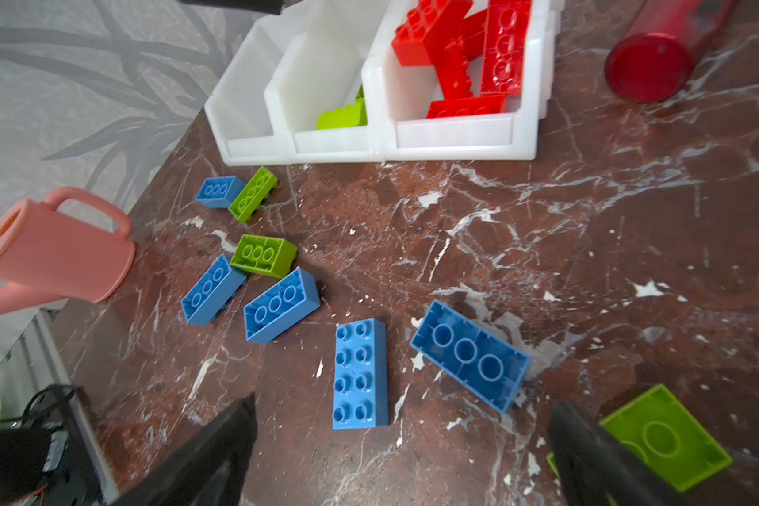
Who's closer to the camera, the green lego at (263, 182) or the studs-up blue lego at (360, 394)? The studs-up blue lego
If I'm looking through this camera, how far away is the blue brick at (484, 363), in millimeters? 171 mm
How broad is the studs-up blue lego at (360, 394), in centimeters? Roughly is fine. 4 cm
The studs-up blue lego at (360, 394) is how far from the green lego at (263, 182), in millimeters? 265 mm
